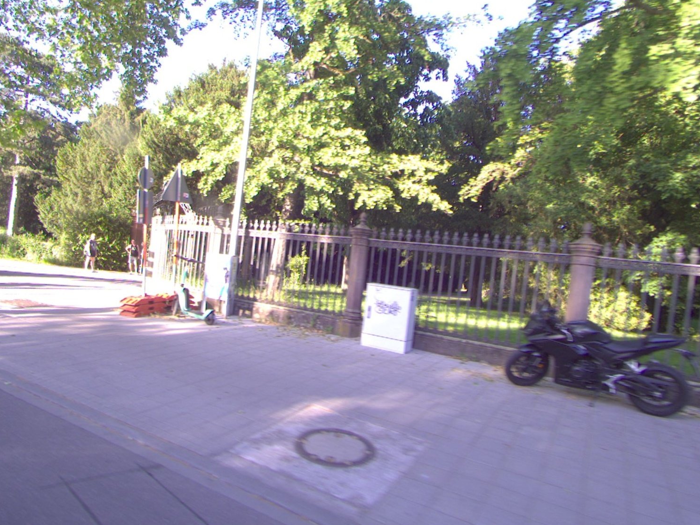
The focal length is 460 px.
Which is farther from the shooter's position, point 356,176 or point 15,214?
point 15,214

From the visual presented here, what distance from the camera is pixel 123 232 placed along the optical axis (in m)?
23.8

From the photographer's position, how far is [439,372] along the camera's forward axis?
21.8 ft

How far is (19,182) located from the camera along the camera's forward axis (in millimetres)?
61928

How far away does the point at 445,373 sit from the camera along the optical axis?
21.6 feet

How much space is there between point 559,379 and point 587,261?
1.85 m

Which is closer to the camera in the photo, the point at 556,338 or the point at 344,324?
the point at 556,338

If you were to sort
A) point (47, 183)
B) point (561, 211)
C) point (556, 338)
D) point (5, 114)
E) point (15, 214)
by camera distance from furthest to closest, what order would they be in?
point (15, 214) > point (47, 183) > point (561, 211) > point (5, 114) > point (556, 338)

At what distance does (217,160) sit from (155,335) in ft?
16.1

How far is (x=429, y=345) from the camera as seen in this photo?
311 inches

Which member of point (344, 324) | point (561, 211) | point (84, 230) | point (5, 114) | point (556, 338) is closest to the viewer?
point (556, 338)

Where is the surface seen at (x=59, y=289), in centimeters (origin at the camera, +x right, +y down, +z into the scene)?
(-765, 69, 1179)

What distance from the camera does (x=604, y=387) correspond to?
5746 millimetres

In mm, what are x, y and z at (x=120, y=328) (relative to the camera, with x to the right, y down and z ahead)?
(-3923, 1084, 7717)

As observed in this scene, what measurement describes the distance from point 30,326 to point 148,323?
185 centimetres

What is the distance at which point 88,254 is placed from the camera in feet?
64.5

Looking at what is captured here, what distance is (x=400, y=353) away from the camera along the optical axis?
7577 millimetres

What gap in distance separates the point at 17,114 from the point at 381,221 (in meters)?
16.7

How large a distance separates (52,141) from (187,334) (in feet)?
222

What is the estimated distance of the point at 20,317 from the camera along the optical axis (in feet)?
25.7

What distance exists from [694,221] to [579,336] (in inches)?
669

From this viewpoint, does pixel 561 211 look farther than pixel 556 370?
Yes

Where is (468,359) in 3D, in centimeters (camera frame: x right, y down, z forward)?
(188, 151, 754)
